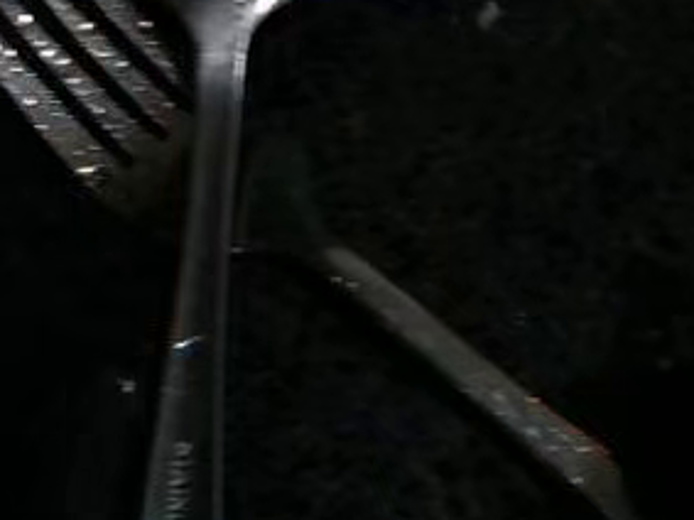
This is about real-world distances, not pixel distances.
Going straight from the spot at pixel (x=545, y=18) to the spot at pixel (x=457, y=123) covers 2 cm.
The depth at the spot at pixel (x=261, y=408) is 11 cm.
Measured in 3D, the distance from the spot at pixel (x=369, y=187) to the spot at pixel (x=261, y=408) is 3 cm.
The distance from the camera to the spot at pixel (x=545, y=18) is 13 cm.
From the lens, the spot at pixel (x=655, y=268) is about 12 cm away.
